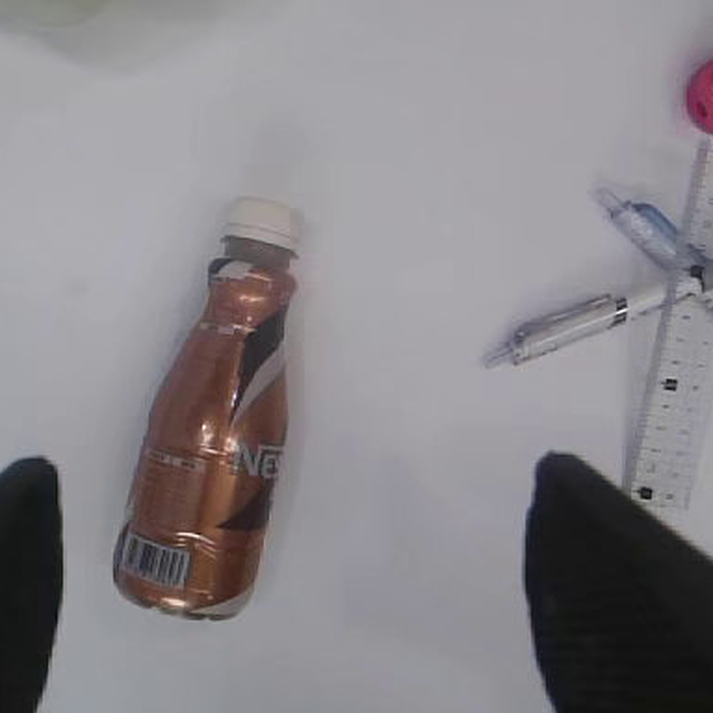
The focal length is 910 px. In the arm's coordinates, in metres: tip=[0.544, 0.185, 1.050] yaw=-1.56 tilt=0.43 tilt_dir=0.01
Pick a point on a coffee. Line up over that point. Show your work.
Coffee: pixel (220, 444)
Spot straight below the gripper: (281, 401)
Offset right in the picture ≈ -0.024 m
Offset up in the picture ≈ -0.016 m
Picture right, in the arm's axes = (cos(yaw), sin(yaw)) = (cos(-1.56), sin(-1.56)) = (0.011, -1.000)
Picture up, in the arm's axes = (-sin(yaw), cos(yaw)) = (1.000, 0.011)
Move = offset right * picture right + offset up * picture up = -0.024 * (0.011, -1.000) + (-0.016) * (1.000, 0.011) = (-0.016, 0.024) m
New position = tip + move = (0.544, 0.185) + (-0.016, 0.024) = (0.528, 0.209) m
Distance to move = sqrt((-0.016)^2 + 0.024^2) = 0.029 m
Already lined up (within 0.02 m)? 0.029 >= 0.02, so no
